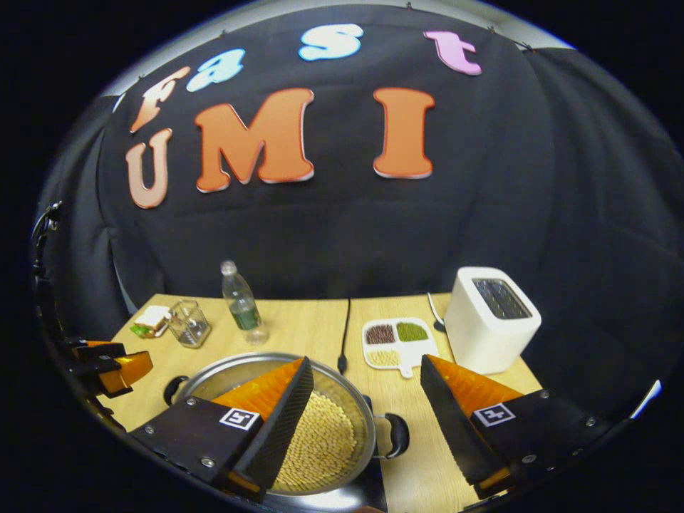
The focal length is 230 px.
Is the point at <266, 120> nearer the camera than the point at <440, 271> is? (yes/no) yes
Could you work out the distance between the point at <182, 267> and the point at <266, 120>? 609 millimetres
Seen from the camera, which is farther off, the point at <538, 358> or the point at <452, 375>? the point at <538, 358>
i need the depth for the point at <324, 298> 712 millimetres
